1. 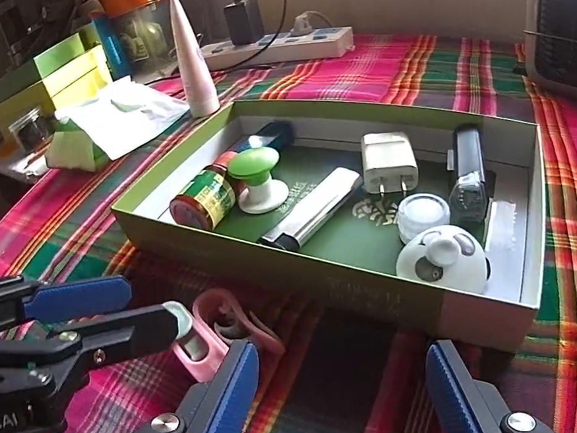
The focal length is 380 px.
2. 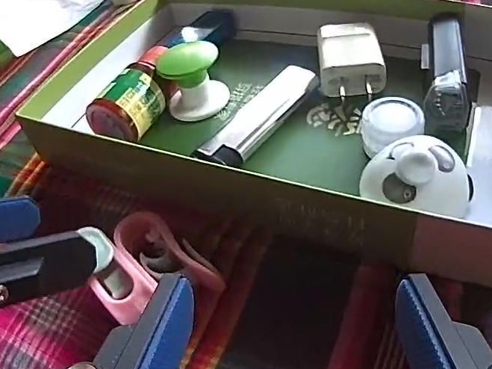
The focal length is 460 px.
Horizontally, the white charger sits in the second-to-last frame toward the right.
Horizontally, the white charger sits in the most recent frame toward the right.
